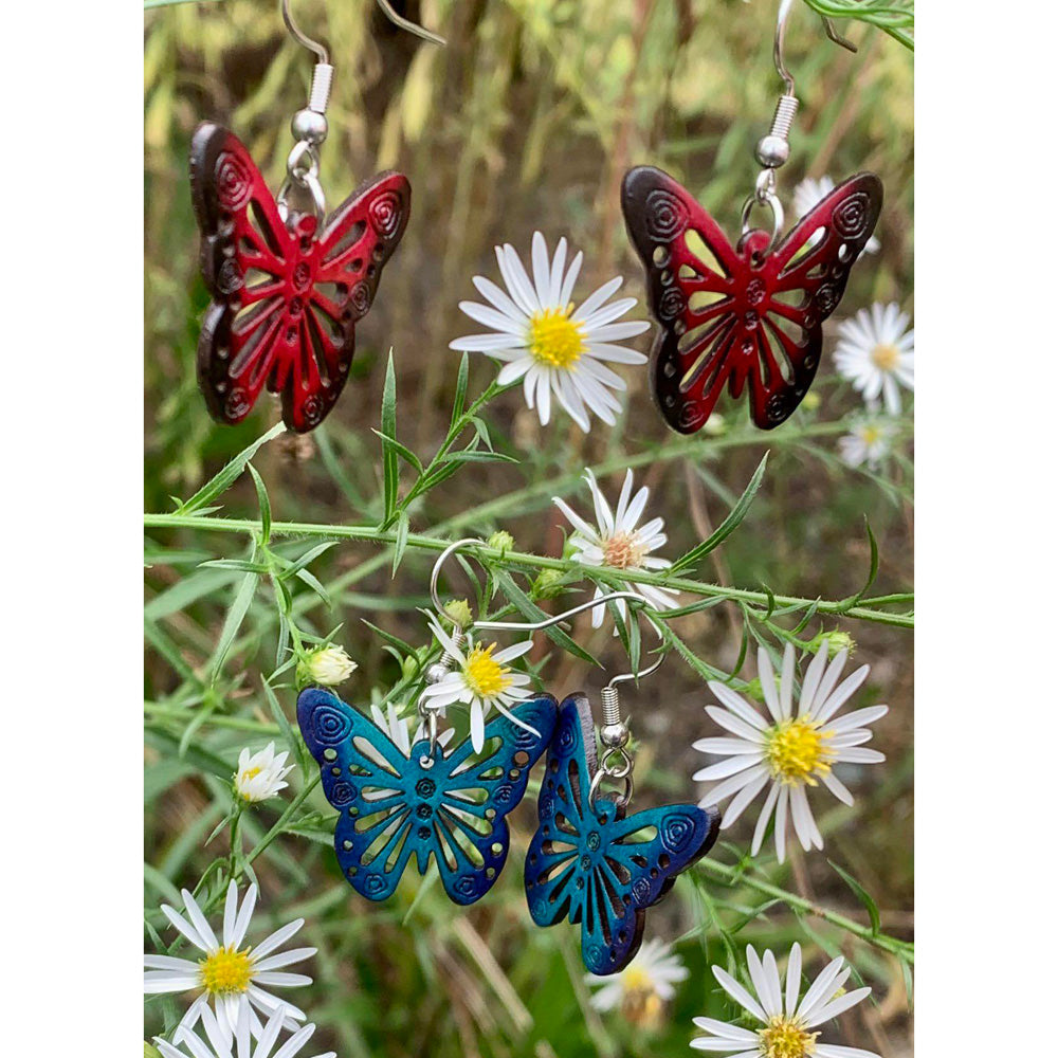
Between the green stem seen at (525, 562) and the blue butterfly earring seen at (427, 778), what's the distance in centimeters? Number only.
2.3
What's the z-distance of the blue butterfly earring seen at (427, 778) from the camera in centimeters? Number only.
16.4
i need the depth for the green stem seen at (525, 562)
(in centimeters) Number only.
16.5
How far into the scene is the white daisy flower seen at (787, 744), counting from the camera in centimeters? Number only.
16.6
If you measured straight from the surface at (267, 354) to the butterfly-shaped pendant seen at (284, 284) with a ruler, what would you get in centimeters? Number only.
0.7
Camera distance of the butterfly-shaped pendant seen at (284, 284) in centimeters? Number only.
16.2
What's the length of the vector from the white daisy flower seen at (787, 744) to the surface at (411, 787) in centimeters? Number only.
3.6
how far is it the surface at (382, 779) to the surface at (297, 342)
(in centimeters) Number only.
4.2
